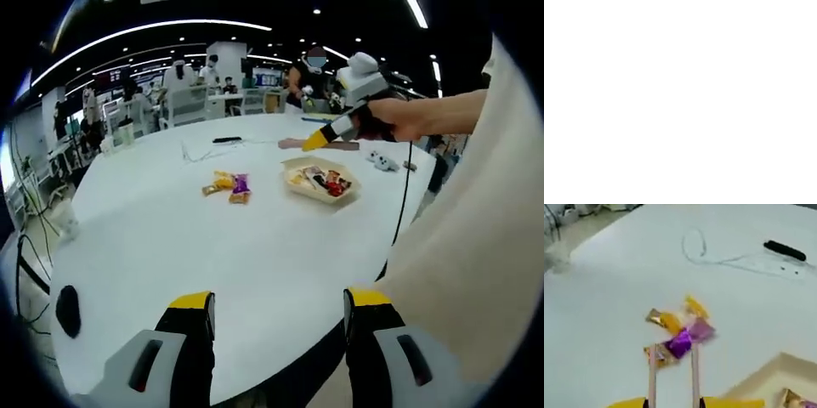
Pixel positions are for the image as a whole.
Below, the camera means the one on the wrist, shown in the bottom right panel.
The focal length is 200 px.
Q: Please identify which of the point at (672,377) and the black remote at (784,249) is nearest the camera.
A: The point at (672,377).
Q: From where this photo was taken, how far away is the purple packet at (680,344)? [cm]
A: About 29.3 cm.
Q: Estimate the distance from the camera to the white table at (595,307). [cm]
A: About 40.3 cm.
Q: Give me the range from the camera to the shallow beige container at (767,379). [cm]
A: About 23.6 cm.
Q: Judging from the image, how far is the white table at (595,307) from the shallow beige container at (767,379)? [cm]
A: About 35.0 cm.
